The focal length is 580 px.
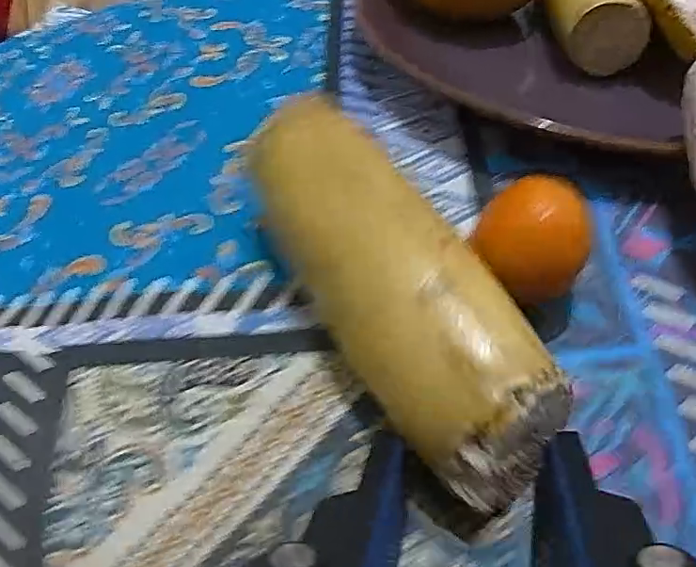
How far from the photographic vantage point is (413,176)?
0.180 m

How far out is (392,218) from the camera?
126mm

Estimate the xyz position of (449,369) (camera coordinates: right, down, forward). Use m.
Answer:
(0.019, 0.016, 0.108)

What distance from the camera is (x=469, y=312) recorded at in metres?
0.112

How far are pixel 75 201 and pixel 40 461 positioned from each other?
9.3 centimetres

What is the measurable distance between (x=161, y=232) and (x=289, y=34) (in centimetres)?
11.6

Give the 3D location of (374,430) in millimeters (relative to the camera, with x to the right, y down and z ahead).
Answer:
(6, 34, 132)

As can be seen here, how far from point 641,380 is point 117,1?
495 millimetres

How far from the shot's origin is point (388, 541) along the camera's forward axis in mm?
93

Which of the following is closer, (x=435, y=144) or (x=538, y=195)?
(x=538, y=195)

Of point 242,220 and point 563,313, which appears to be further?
point 242,220

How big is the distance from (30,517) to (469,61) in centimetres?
20.9

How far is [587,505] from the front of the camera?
84 mm

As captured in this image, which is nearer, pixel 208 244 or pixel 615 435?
pixel 615 435

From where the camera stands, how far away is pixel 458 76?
20.0 cm

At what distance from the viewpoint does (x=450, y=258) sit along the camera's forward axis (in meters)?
0.119

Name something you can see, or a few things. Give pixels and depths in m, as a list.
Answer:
- patterned cloth (102, 184): 0.189 m

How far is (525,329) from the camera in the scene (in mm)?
112
